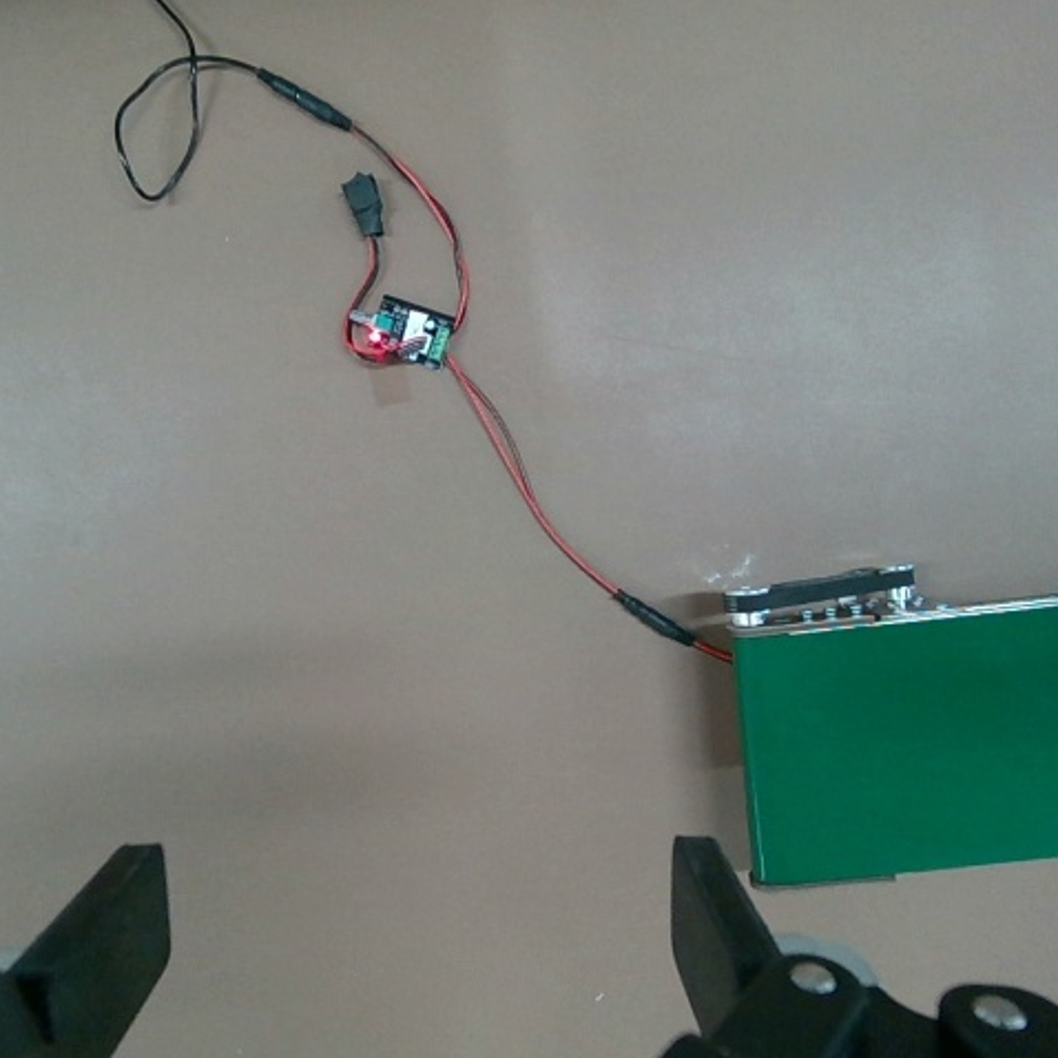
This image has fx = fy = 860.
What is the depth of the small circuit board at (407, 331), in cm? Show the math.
Real size: about 5.0 cm
Edge pixels: (372, 318), (445, 345)
Size in pixels = sqrt((445 - 372)^2 + (345 - 318)^2) = 78 px
Distance = focal length * real size / size in pixels = 860 * 5.0 / 78 = 55.1 cm
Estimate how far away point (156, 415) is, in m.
0.564
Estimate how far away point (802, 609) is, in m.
0.506
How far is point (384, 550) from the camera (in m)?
0.566
